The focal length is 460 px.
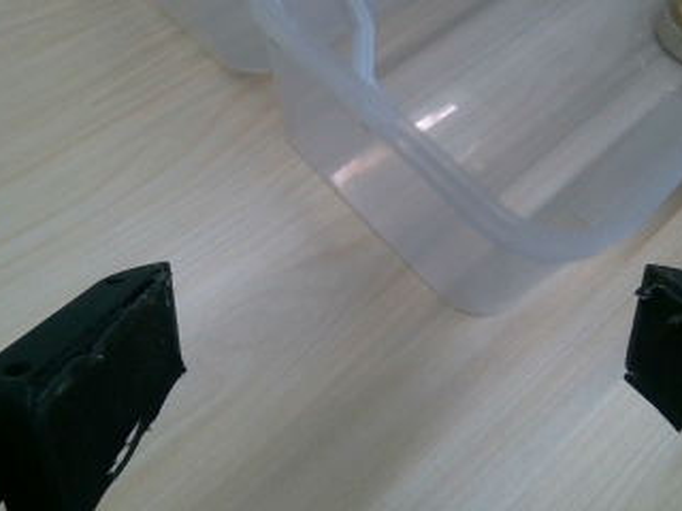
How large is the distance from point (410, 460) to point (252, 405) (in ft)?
0.255

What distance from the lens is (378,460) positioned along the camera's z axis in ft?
0.690

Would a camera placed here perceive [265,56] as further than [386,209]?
Yes

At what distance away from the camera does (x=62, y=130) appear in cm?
28.1

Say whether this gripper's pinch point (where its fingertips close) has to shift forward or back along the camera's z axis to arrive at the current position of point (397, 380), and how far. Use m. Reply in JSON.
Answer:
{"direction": "forward", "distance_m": 0.111}

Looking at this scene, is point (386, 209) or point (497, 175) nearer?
point (386, 209)

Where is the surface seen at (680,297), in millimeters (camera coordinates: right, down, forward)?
(57, 7, 74)

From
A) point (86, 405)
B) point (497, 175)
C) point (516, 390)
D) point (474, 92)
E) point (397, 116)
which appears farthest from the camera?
point (474, 92)

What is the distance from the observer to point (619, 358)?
0.227 meters

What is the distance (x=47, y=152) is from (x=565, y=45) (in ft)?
1.101

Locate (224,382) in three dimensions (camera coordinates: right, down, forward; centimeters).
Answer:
(-5.6, 6.1, 22.5)

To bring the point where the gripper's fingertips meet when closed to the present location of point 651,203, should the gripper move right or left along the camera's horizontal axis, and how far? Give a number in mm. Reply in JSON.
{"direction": "right", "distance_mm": 94}

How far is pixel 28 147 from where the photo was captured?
27.7cm

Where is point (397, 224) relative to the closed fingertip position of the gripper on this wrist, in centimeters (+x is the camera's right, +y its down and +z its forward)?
(1.4, -2.3, 12.1)

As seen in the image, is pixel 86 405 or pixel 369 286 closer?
pixel 86 405

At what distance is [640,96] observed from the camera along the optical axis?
0.950ft

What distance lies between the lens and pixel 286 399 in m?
0.222

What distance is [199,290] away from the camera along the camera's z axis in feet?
0.796

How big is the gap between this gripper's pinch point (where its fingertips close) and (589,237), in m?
0.078

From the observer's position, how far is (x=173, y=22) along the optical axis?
1.034 ft

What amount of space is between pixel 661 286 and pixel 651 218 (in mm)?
218

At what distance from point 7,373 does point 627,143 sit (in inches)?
12.54

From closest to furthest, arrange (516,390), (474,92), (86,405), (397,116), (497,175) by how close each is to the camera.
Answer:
1. (86,405)
2. (397,116)
3. (516,390)
4. (497,175)
5. (474,92)

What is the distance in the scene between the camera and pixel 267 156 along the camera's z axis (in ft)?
0.898

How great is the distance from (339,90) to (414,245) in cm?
9.2

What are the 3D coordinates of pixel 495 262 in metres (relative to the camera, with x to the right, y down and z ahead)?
(0.067, 0.003, 0.196)

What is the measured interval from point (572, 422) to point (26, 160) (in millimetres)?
327
